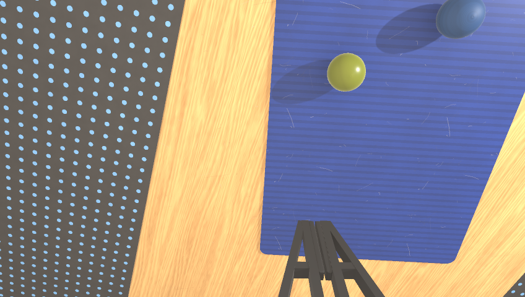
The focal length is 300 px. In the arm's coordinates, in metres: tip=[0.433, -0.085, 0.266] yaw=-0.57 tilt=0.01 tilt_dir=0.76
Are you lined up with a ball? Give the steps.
Ball: pixel (346, 72)
Spot straight below the gripper: (284, 97)
Gap right in the picture ≈ 0.061 m
Gap up in the picture ≈ 0.038 m
Picture right, in the arm's axes = (cos(yaw), sin(yaw)) = (cos(-0.57), sin(-0.57)) = (0.842, -0.540)
Picture up, in the arm's axes = (-sin(yaw), cos(yaw)) = (0.540, 0.842)
Move = gap right · picture right + gap up · picture up = 0.061 · (0.842, -0.540) + 0.038 · (0.540, 0.842) = (0.072, -0.001) m
Goal = tip + move = (0.433, -0.085) + (0.072, -0.001) = (0.505, -0.086) m
Distance to move = √(0.072² + (-0.001)²) = 0.072 m
Lined up (within 0.02 m)? 0.072 ≥ 0.02, so no
